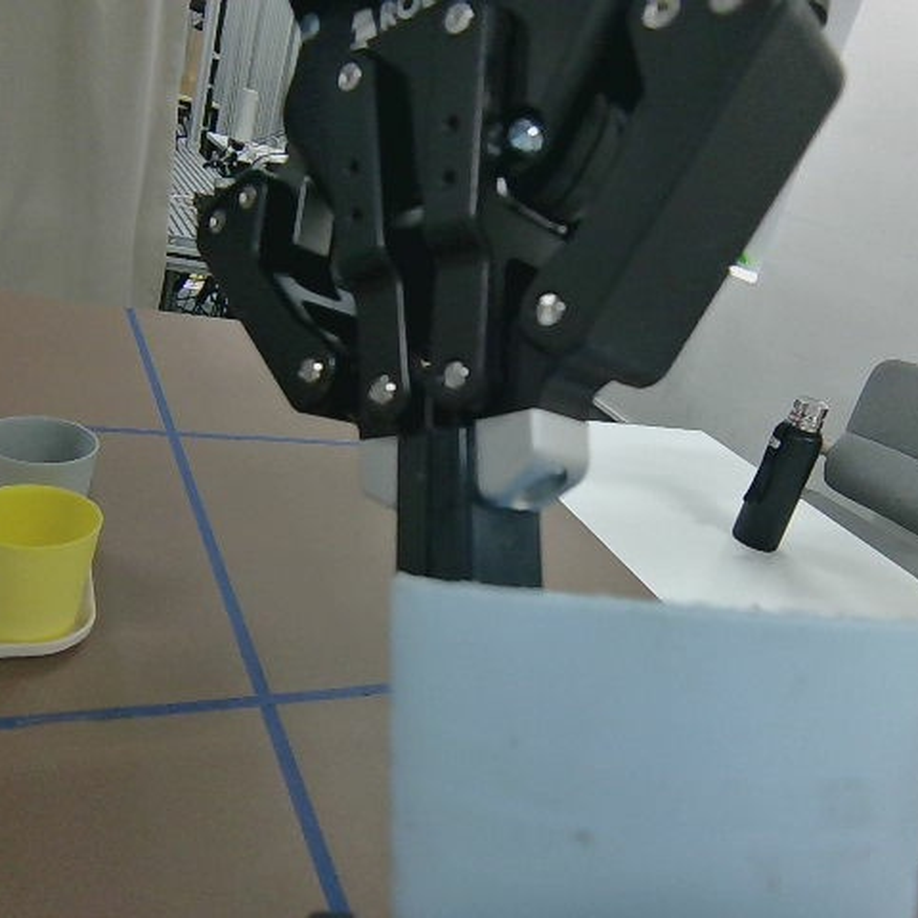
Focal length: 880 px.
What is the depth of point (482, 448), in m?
0.159
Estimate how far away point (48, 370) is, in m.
0.947
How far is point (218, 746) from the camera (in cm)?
52.4
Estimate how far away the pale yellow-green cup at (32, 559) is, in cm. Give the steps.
Actual span ≈ 9.9 cm
Opposite edges: (32, 484), (32, 641)
Apparent span = 641 - 484 = 157 px
Distance from the camera = focal length · actual span / apparent span = 880 · 9.9 / 157 = 55.5 cm
